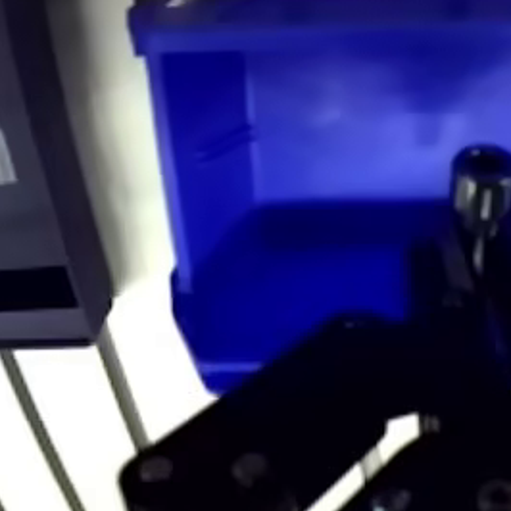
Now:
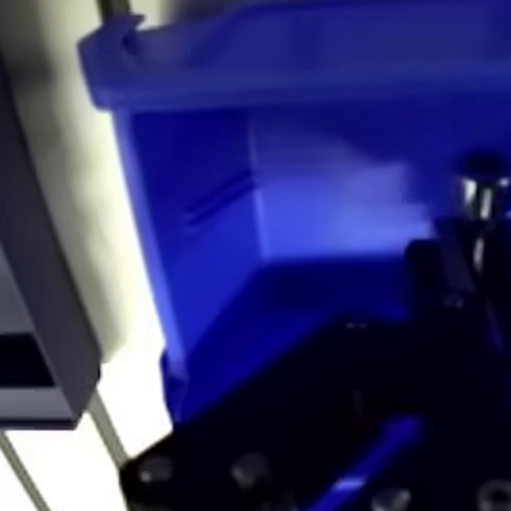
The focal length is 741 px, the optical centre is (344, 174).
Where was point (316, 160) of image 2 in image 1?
[303, 118]
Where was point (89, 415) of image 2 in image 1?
[100, 338]
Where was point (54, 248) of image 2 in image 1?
[82, 190]
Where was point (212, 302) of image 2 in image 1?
[215, 231]
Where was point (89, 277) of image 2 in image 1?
[109, 217]
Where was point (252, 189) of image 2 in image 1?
[250, 141]
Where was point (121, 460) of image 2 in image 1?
[123, 390]
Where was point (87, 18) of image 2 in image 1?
out of view
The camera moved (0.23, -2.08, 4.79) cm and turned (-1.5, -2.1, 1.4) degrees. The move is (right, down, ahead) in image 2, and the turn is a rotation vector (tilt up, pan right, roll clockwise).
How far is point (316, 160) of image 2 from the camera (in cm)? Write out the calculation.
In image 1: (303, 118)
Lens distortion: small
Corrected for the turn = (303, 118) rotated by (1.5, 2.1, -1.4) degrees = (329, 99)
Parallax in y = 99 − 160 = -61 px
Pixels from centre = 99 − 174 = -75 px
Depth = (focal length × move down − pixels from centre × move ahead) / parallax = (741 × (-2.08) − (-75) × 4.79) / (-61) = (-1541.28 − (-359.25)) / (-61) = -1182.03 / (-61) = 19.4 cm
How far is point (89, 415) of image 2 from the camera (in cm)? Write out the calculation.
In image 1: (100, 338)
Lens distortion: too large to triangulate
Depth by eye ≈ 24.6 cm
